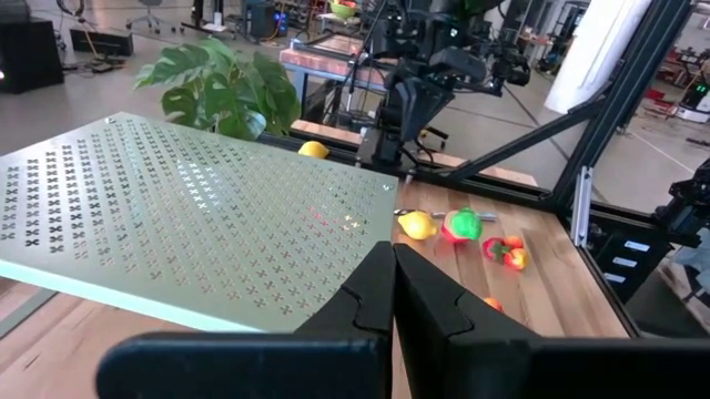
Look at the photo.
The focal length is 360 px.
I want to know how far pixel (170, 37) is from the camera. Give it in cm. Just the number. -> 452.2
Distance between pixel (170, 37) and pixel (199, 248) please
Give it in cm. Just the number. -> 529.8
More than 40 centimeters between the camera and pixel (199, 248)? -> no
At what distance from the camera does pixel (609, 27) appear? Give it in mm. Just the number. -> 3535
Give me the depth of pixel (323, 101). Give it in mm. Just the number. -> 2310
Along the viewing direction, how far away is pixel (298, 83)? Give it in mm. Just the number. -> 1720
